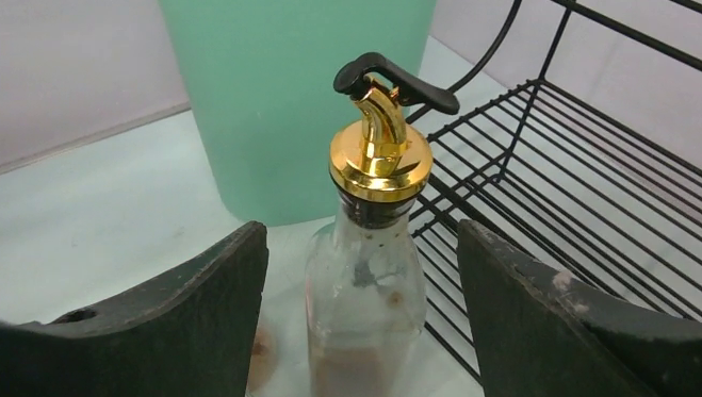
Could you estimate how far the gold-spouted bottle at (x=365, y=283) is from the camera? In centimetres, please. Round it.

~18 cm

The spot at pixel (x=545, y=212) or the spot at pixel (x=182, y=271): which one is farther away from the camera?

The spot at pixel (x=545, y=212)

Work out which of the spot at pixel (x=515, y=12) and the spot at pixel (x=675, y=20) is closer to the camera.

The spot at pixel (x=515, y=12)

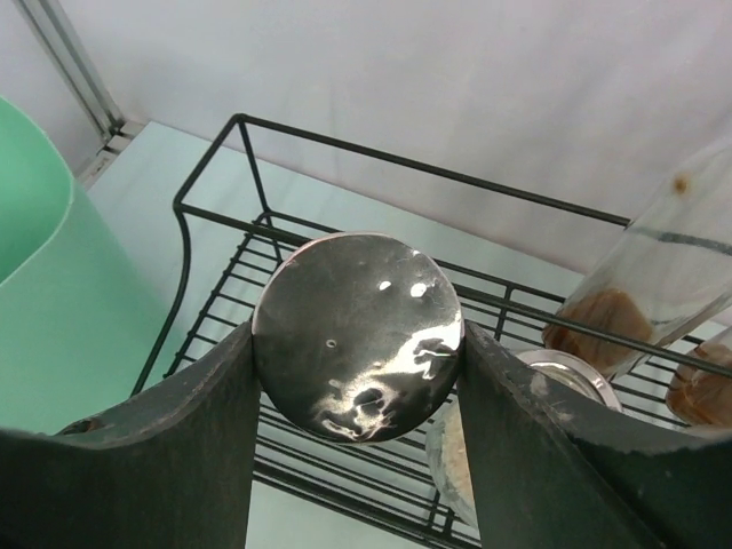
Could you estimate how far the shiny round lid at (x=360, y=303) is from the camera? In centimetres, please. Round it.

~13 cm

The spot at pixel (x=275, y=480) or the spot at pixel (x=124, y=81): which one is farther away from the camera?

The spot at pixel (x=124, y=81)

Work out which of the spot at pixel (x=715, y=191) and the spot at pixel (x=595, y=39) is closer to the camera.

The spot at pixel (x=715, y=191)

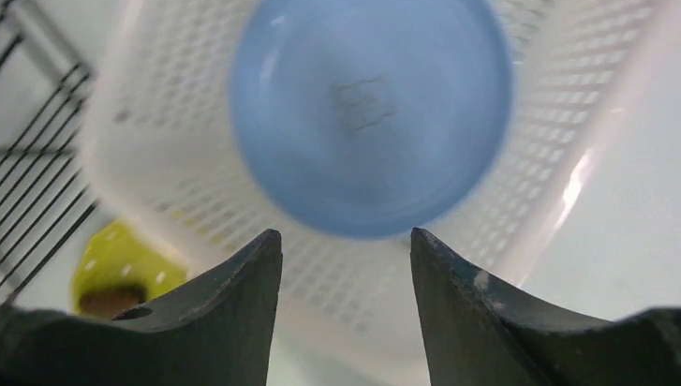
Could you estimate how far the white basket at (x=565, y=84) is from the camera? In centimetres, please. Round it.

~22 cm

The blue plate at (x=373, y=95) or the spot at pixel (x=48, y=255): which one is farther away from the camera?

The spot at pixel (x=48, y=255)

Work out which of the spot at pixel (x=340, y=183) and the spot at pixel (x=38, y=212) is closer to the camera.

The spot at pixel (x=340, y=183)

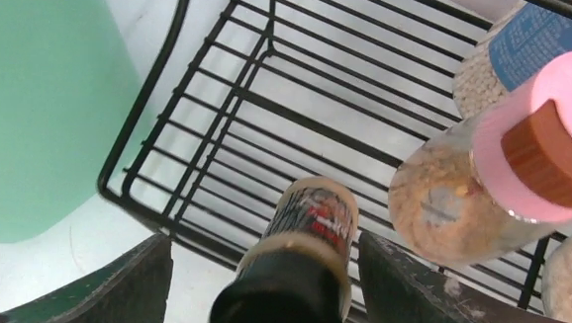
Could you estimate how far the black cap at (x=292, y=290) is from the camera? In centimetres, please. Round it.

~11 cm

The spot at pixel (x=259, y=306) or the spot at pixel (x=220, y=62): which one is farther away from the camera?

The spot at pixel (x=220, y=62)

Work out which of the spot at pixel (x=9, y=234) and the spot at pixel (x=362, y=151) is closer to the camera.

The spot at pixel (x=9, y=234)

